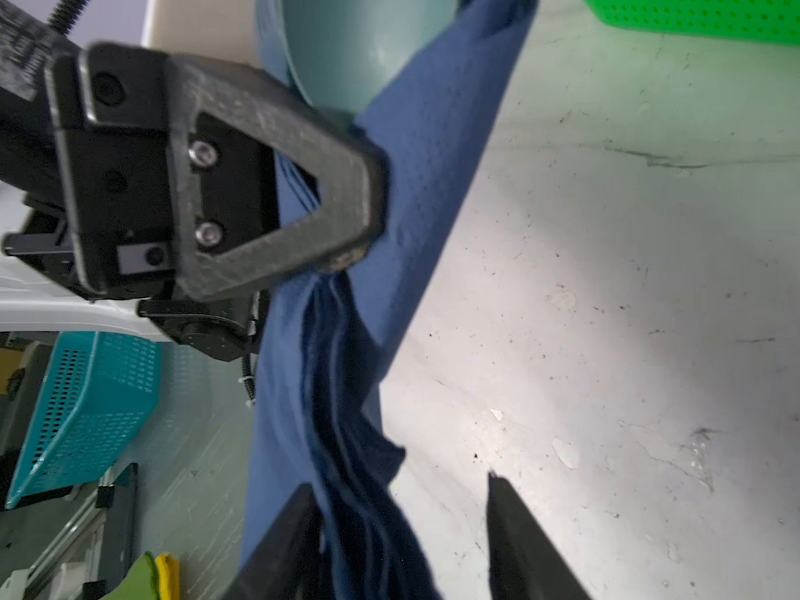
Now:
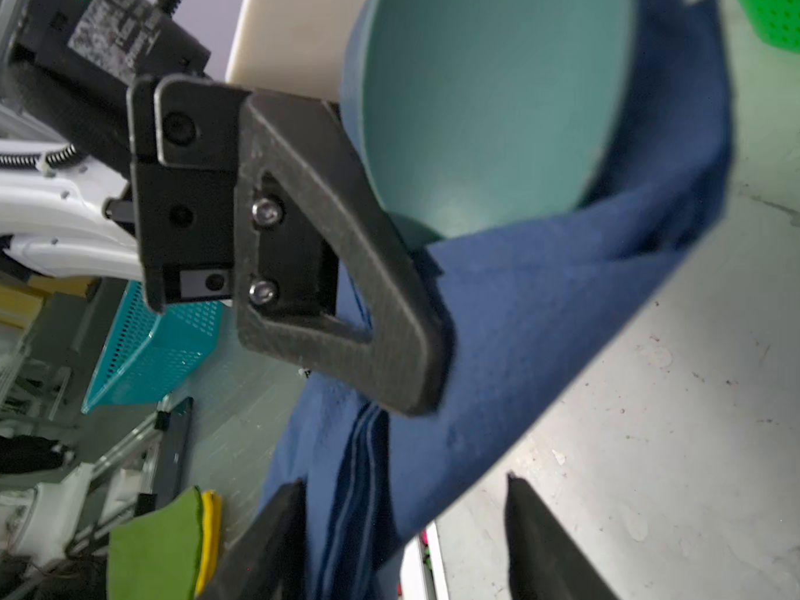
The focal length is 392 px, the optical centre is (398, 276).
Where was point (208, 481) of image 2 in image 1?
[162, 546]
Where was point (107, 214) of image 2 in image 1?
[7, 250]
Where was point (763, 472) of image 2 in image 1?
[659, 376]
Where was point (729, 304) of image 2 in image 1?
[612, 242]
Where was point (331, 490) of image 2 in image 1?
moved
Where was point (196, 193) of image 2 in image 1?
moved
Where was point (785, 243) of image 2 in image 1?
[646, 181]
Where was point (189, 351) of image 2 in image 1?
[126, 413]
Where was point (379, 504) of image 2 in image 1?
moved
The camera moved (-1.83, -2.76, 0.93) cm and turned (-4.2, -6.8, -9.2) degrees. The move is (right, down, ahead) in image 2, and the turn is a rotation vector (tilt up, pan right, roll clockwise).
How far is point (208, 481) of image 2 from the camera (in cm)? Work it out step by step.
In image 1: (162, 546)
Lens distortion: small, but non-square pixels can throw off triangulation
Depth ≈ 50.8 cm
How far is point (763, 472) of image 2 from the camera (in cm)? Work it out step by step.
In image 1: (659, 376)
Lens distortion: small, but non-square pixels can throw off triangulation
Depth ≈ 18.0 cm
